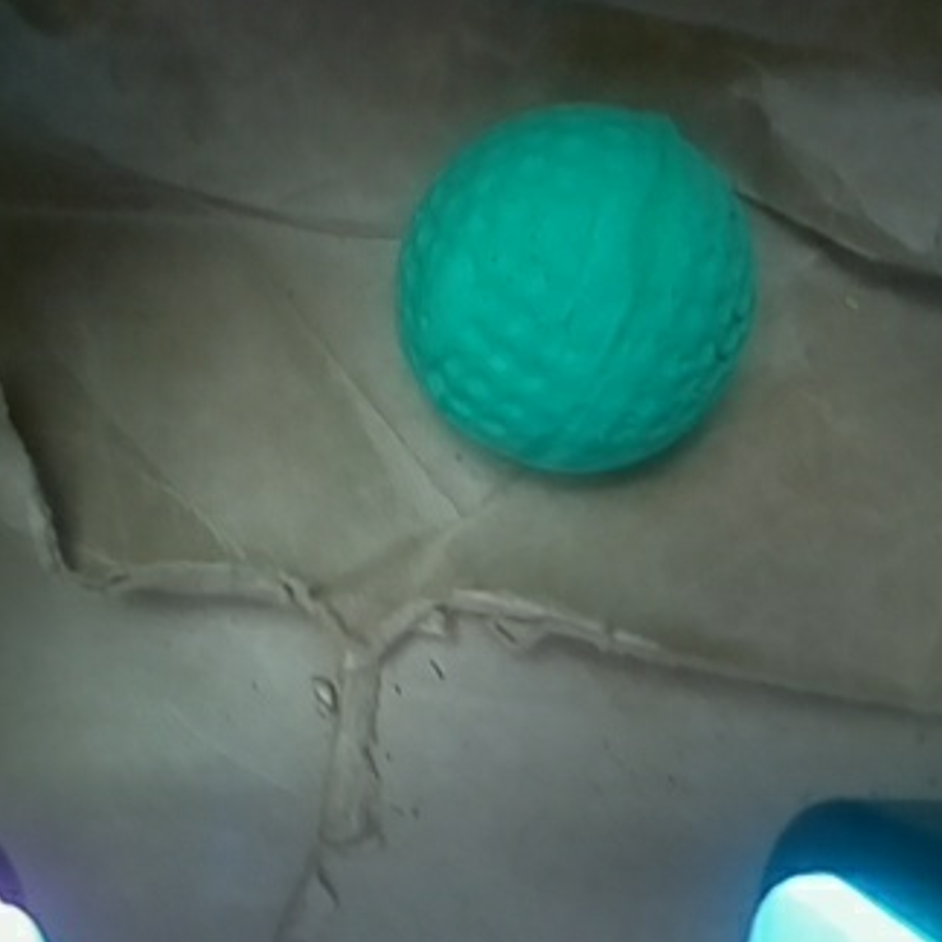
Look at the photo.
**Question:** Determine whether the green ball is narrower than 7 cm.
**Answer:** Yep.

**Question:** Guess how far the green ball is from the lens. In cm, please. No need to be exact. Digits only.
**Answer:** 10

